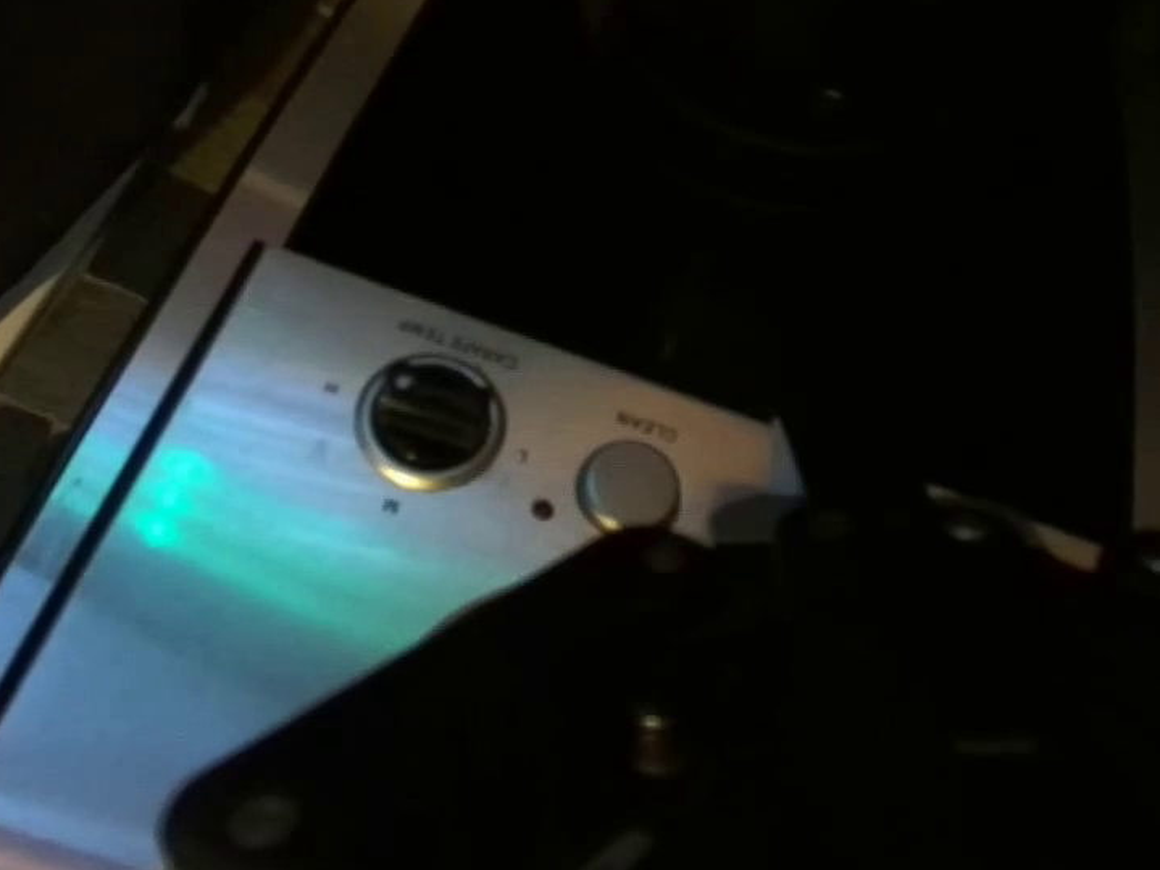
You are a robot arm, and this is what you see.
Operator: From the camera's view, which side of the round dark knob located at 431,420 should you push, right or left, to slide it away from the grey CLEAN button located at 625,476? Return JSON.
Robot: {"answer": "right"}
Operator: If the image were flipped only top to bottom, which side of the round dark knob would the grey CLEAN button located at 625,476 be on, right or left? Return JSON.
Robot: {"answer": "right"}
